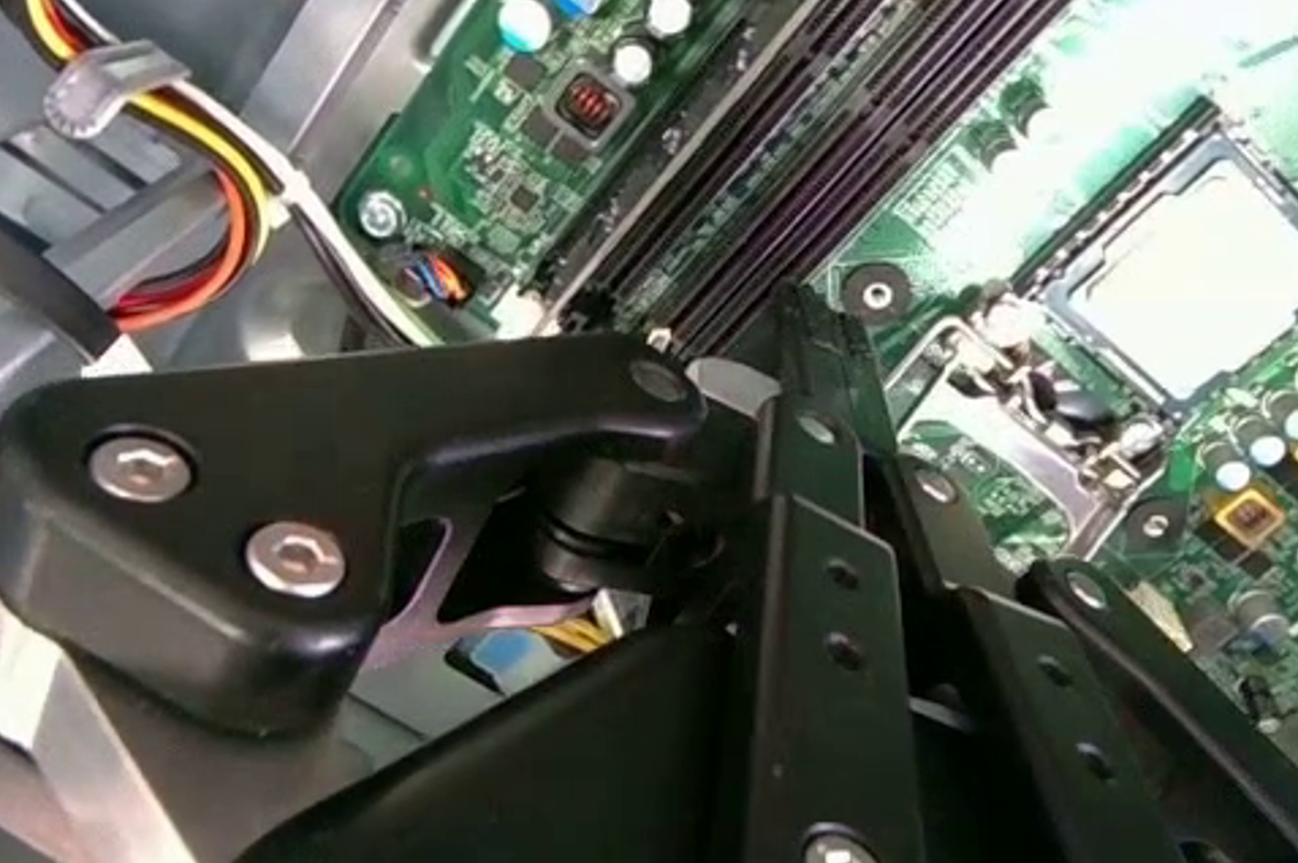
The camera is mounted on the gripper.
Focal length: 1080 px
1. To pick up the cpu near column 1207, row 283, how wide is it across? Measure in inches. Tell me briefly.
The width across the cpu near column 1207, row 283 works out to 1.3 in.
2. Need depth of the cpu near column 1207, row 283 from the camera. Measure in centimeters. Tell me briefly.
The z-distance from the camera to the cpu near column 1207, row 283 is 17.9 cm.
